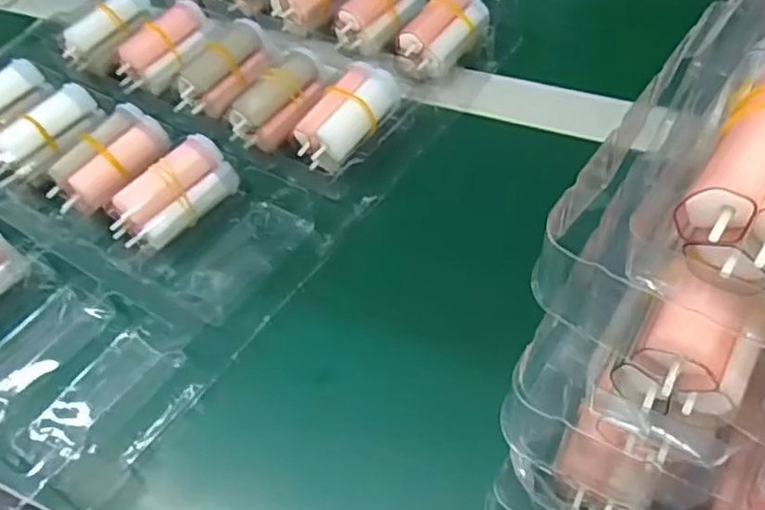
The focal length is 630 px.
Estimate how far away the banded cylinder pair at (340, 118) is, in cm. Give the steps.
Opposite edges: (385, 70), (301, 156)
Actual size ≈ 6.8 cm
Size in pixels = sqrt((385 - 301)^2 + (156 - 70)^2) = 120 px
Distance from the camera = focal length * actual size / size in pixels = 630 * 6.8 / 120 = 35.7 cm
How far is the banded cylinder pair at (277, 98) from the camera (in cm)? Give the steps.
Opposite edges: (311, 54), (232, 134)
Actual size ≈ 6.5 cm
Size in pixels = sqrt((311 - 232)^2 + (134 - 54)^2) = 112 px
Distance from the camera = focal length * actual size / size in pixels = 630 * 6.5 / 112 = 36.6 cm
